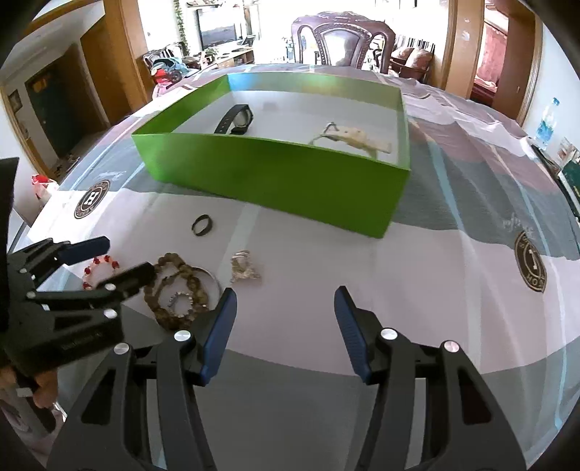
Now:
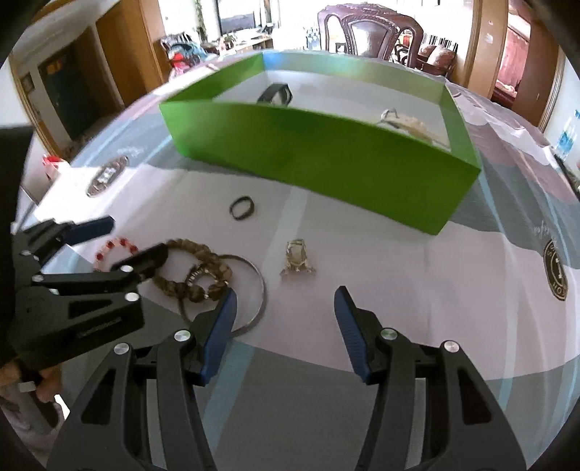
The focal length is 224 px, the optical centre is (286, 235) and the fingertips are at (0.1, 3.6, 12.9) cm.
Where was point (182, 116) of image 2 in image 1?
[152, 145]
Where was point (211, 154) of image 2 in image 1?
[178, 178]
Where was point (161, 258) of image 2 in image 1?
[145, 277]
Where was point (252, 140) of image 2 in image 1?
[208, 165]
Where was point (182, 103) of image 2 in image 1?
[151, 134]
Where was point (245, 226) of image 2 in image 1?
[204, 241]
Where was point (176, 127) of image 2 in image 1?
[148, 155]
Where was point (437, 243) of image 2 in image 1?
[384, 245]
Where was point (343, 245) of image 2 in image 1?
[288, 254]
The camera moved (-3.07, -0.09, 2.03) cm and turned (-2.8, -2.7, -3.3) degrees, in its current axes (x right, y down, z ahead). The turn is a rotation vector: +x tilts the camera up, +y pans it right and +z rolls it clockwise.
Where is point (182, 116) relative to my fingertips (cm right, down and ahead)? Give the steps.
In image 1: (152, 145)
Lens distortion: too large to triangulate
Depth by eye ≈ 16.9 cm
Right of the camera ≈ -9.7 cm
Down from the camera ≈ -11.1 cm
From the fingertips = (right, down, depth) - fingertips = (-9.7, -11.1, 16.9) - (0.1, 3.6, 12.9) = (-9.8, -14.7, 4.0) cm
Between the fingers? no
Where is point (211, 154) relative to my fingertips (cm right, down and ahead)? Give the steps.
In image 1: (178, 178)
Lens distortion: too large to triangulate
Depth by eye ≈ 20.1 cm
Right of the camera ≈ -7.4 cm
Down from the camera ≈ -7.9 cm
From the fingertips = (right, down, depth) - fingertips = (-7.4, -7.9, 20.1) - (0.1, 3.6, 12.9) = (-7.5, -11.5, 7.2) cm
Between the fingers? no
